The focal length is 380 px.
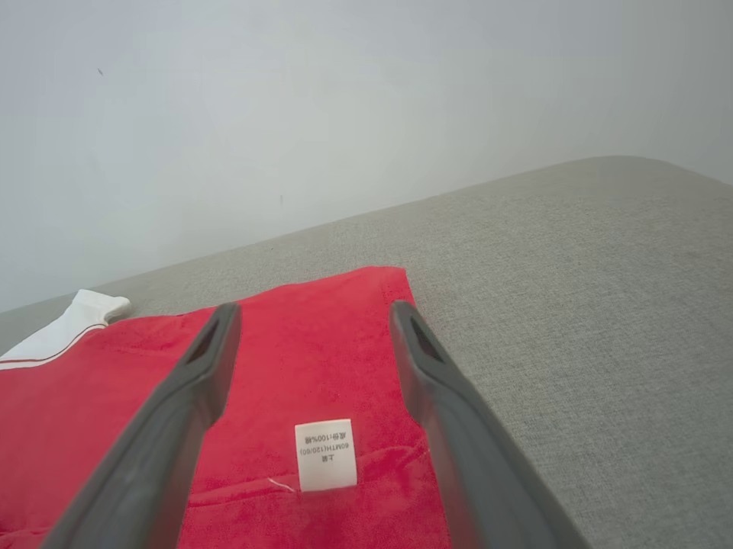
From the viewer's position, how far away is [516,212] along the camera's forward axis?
350 mm

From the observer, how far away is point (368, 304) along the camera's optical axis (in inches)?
9.62

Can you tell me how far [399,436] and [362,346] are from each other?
0.06 metres

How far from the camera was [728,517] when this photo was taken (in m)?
0.14

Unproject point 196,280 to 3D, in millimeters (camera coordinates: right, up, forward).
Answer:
(-172, -5, 367)

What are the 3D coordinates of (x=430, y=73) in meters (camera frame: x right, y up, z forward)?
(0.079, 0.252, 0.498)

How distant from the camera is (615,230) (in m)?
0.30

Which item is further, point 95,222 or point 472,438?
point 95,222

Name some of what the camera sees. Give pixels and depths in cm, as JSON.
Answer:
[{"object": "shirt", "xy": [324, 351], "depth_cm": 22.7}, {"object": "label", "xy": [324, 453], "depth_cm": 15.4}]

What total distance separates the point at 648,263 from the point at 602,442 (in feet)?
0.47

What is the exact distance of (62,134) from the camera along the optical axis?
0.50 m

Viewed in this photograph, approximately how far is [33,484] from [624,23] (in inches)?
28.43

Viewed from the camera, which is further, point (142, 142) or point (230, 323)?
point (142, 142)

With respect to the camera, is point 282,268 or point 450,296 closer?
point 450,296

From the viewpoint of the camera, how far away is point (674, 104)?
0.53 meters

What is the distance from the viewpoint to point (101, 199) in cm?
54.6

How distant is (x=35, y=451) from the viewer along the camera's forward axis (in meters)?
0.21

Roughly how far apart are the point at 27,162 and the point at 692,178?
0.81m
